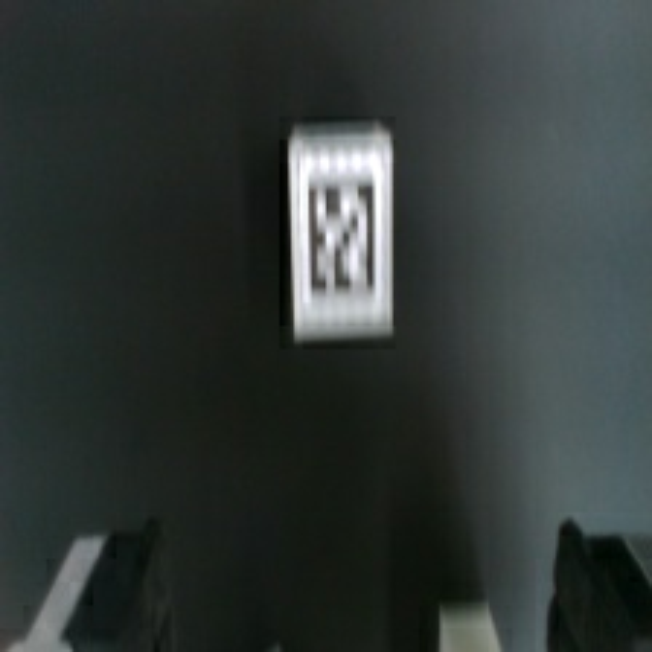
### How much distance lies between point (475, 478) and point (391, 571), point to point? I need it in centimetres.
Around 4.0 centimetres.

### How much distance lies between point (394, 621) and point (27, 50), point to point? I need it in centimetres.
Around 18.2 centimetres.

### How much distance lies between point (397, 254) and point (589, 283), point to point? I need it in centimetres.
Around 7.2 centimetres.

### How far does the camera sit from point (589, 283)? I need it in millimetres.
Around 172 millimetres.

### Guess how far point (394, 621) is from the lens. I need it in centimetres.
Around 19.3 centimetres.

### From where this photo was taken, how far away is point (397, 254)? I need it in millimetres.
Around 169 millimetres.

